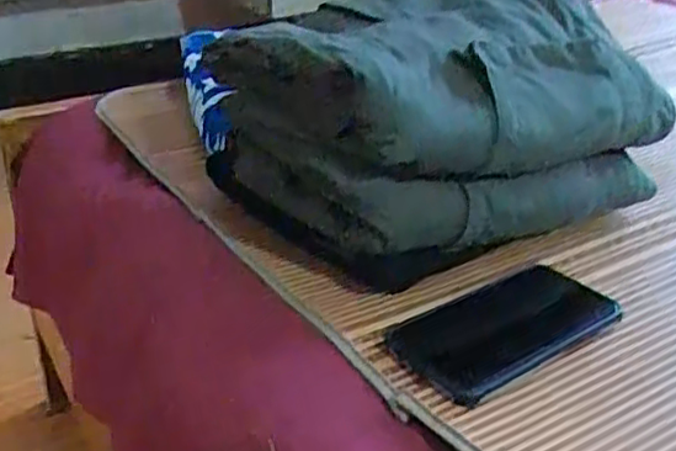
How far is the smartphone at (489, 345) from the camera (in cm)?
51.2
